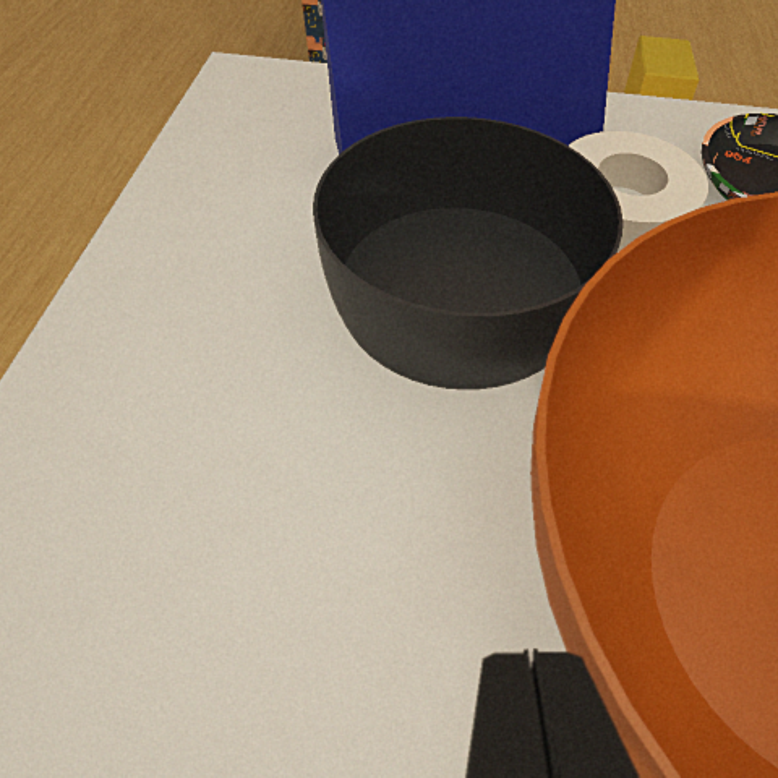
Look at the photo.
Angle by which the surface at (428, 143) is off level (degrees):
89
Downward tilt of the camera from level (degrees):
53
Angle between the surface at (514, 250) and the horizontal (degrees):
0
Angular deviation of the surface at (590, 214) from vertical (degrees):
3
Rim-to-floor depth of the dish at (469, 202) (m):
0.04
